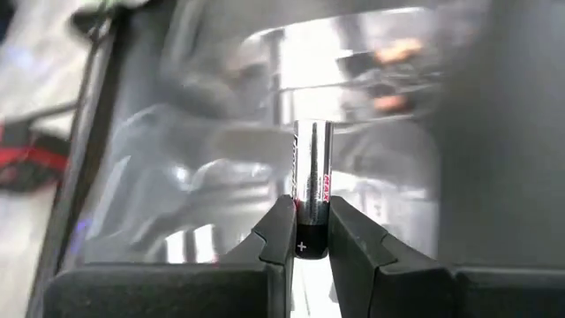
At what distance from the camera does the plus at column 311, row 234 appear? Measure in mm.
The depth is 99 millimeters.
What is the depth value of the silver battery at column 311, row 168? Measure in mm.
The depth is 103 millimeters.
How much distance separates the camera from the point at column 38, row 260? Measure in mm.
The depth is 393 millimeters.
